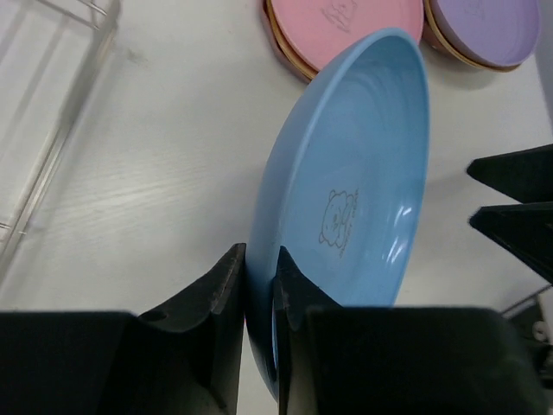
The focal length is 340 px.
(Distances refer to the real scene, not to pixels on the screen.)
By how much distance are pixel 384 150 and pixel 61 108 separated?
0.953ft

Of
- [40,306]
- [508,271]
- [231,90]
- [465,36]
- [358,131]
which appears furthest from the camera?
[508,271]

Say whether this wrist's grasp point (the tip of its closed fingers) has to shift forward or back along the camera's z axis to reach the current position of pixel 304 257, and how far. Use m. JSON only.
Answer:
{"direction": "forward", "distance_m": 0.024}

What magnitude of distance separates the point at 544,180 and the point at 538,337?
38.9 centimetres

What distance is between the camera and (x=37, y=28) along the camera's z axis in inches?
12.09

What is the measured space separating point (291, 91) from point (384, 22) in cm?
15.2

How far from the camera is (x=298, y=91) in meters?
0.40

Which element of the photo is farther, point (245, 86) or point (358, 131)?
point (245, 86)

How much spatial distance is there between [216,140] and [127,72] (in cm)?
10.9

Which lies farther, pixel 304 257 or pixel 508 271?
pixel 508 271

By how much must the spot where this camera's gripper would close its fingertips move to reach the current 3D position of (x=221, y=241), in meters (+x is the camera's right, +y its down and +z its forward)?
(-0.049, 0.014, 0.210)

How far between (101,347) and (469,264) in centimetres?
54.7

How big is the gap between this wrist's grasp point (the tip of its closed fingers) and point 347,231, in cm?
7.9

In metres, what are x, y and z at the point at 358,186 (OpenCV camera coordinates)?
(0.052, -0.016, 0.207)

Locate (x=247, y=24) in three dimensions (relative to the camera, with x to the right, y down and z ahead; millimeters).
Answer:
(-29, -216, 384)

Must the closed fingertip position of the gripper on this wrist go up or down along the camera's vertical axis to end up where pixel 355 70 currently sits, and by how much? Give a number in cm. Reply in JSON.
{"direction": "up", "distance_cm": 8.5}

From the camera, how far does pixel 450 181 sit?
1.574 feet

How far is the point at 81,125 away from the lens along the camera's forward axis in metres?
0.32

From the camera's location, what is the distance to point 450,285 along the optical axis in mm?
469

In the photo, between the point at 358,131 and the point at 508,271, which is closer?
the point at 358,131

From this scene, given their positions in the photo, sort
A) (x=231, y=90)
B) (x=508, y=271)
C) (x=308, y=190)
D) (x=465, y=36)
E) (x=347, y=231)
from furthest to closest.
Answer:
(x=508, y=271)
(x=465, y=36)
(x=231, y=90)
(x=347, y=231)
(x=308, y=190)

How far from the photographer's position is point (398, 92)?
196mm

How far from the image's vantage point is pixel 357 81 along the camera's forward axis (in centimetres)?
16.8

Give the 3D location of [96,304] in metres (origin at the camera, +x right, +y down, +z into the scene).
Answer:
(-0.166, 0.086, 0.314)

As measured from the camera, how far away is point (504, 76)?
0.53m

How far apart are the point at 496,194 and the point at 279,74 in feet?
1.24

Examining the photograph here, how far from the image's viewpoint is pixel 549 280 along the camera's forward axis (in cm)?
18.7
